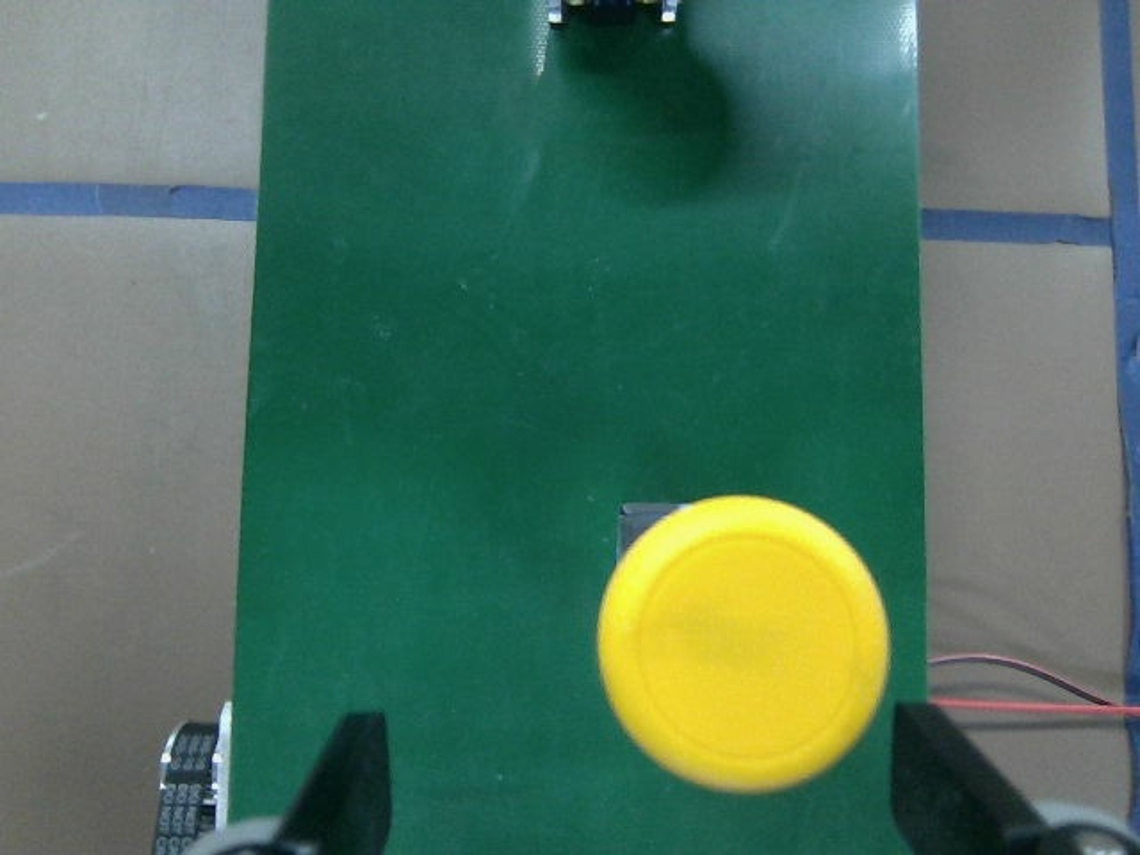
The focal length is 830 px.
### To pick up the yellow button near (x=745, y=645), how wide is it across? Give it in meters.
About 0.049 m

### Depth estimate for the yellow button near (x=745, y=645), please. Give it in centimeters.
About 13.5 cm

